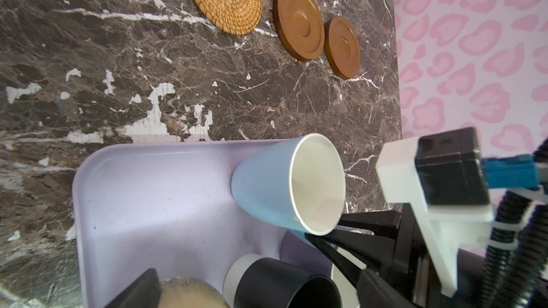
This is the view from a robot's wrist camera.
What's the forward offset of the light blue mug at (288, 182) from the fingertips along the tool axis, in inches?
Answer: roughly 2.9 inches
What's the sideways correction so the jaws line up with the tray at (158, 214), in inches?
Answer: left by 3.7 inches
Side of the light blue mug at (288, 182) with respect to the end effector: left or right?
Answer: right
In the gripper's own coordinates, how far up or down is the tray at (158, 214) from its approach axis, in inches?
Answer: down by 1.8 inches
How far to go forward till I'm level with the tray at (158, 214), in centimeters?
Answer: roughly 9.9 centimeters
